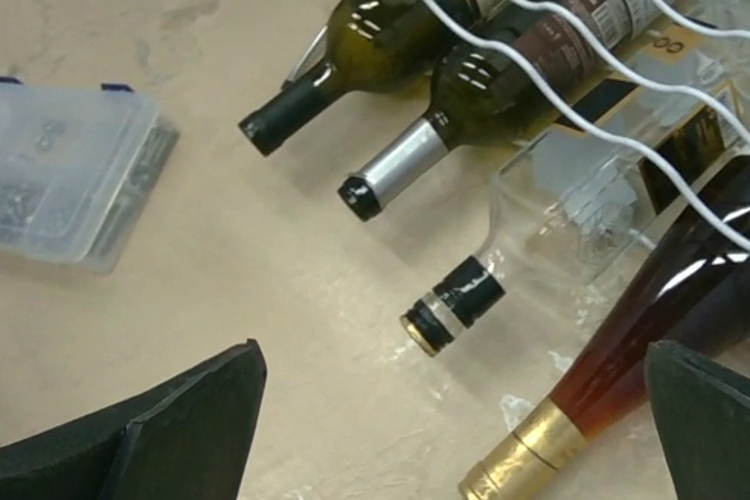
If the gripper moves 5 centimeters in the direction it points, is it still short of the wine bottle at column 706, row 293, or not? yep
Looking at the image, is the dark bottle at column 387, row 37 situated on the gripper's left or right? The answer is left.
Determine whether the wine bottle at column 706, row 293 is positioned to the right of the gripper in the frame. yep
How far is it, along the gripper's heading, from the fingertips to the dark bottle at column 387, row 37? Approximately 12.3 inches.
